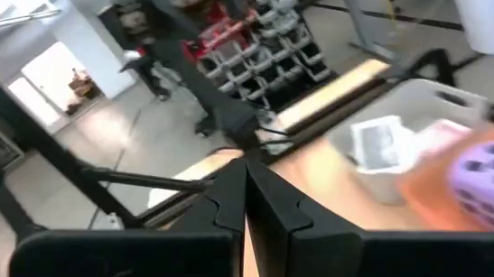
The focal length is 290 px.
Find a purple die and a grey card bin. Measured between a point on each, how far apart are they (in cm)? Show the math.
Purple die: at (475, 178), depth ≈ 32.7 cm
Grey card bin: at (423, 100), depth ≈ 50.5 cm
Offset across the image ≈ 12.1 cm
Depth offset = 50.5 − 32.7 = 17.8 cm
Total distance = √(offset across the image² + depth offset²) = √(12.1² + 17.8²) = 21.5 cm
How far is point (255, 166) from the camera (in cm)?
9.7
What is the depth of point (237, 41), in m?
2.193
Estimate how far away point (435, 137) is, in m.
0.463
